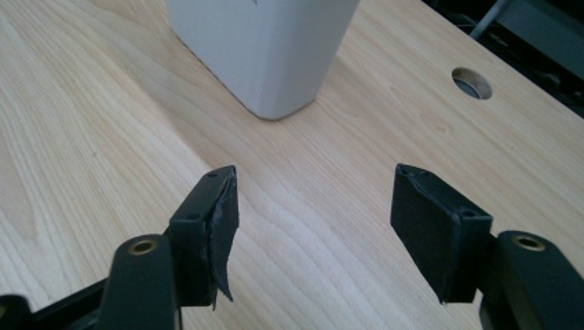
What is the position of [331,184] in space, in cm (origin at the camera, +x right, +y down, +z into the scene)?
(2.9, 1.5, 22.0)

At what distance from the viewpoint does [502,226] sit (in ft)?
0.779

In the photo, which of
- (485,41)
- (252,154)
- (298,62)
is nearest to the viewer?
(298,62)

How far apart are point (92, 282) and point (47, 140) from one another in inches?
3.86

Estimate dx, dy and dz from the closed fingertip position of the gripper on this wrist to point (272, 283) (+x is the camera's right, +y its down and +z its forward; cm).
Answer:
(-2.0, 6.4, 6.4)

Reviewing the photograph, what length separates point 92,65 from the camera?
227mm

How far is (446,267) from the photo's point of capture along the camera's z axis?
0.072m

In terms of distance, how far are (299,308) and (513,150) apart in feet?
0.850

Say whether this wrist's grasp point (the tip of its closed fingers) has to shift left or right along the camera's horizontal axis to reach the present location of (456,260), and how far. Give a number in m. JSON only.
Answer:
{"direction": "right", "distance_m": 0.030}

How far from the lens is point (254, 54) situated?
189 millimetres

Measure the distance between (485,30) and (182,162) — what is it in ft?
5.557

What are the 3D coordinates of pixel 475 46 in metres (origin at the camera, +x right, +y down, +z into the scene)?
(0.234, -0.151, 0.378)

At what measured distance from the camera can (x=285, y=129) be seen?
9.34 inches

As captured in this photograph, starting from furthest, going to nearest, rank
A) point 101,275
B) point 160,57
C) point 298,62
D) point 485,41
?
point 485,41
point 160,57
point 298,62
point 101,275

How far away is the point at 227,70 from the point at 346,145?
0.109 metres

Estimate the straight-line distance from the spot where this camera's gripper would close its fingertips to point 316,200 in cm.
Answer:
10.1

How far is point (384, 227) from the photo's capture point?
0.212m

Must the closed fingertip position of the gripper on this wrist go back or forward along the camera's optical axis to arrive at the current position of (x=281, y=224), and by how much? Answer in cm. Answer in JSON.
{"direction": "forward", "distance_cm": 8.4}

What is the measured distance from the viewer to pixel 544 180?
27.6cm

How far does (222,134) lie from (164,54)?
93mm

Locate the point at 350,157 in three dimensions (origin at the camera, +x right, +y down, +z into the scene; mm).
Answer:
(47, -6, 238)

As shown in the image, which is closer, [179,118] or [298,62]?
[298,62]

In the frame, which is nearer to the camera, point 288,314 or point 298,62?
point 288,314

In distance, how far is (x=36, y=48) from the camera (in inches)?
8.77

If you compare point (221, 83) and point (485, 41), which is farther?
point (485, 41)

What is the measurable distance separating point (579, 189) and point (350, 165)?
0.232m

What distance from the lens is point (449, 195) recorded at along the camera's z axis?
3.06 inches
